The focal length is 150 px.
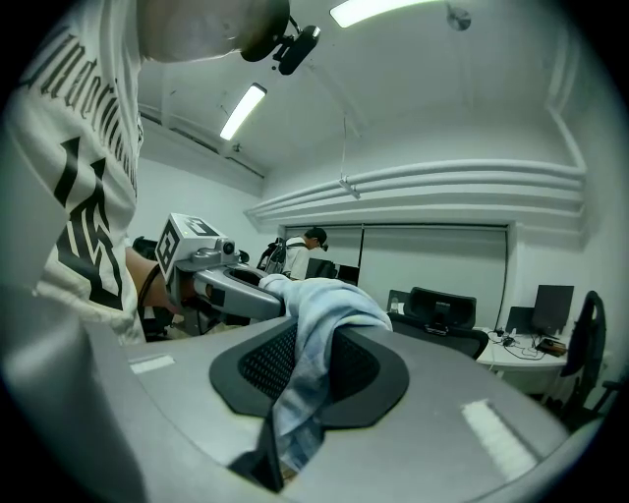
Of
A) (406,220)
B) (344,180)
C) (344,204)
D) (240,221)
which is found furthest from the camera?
(240,221)

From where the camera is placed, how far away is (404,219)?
58.96 inches

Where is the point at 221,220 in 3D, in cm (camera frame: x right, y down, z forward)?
(-195.2, -58.6, 274.8)

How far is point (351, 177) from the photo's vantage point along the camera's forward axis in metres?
1.32

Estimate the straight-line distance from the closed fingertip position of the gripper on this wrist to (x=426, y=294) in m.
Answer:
0.64

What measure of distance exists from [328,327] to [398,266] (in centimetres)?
179.8

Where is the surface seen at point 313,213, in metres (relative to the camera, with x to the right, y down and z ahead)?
(-0.046, -0.568, 2.355)

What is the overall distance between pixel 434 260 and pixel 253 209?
3.04 metres

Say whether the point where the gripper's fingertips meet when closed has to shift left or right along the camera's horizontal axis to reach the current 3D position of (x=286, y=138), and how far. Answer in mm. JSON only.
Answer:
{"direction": "left", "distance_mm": 495}

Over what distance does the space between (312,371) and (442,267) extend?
5.894ft

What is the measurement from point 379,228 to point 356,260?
0.53 metres

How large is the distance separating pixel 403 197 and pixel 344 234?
0.96 m

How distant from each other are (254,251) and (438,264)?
11.119 ft

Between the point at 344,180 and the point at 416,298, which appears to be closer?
the point at 416,298

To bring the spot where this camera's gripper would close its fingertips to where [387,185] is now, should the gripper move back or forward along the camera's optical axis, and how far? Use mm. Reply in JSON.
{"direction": "forward", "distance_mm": 1153}

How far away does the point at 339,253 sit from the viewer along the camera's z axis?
7.074ft

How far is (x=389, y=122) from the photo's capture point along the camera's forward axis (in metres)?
1.51

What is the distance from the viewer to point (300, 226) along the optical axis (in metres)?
2.78

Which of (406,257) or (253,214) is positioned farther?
(253,214)

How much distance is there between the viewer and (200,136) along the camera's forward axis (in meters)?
2.08

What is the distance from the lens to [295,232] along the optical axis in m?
2.85

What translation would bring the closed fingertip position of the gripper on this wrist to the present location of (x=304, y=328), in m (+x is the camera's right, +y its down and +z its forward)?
(-0.001, 0.001, -0.014)

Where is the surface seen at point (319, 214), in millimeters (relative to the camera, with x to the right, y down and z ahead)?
(62, -530, 2262)

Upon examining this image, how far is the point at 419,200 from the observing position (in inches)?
52.36

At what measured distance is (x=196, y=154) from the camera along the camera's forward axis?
219.6 centimetres

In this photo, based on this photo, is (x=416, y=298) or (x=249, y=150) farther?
(x=249, y=150)

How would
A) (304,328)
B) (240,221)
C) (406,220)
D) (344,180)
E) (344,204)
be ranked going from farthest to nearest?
(240,221)
(344,204)
(406,220)
(344,180)
(304,328)
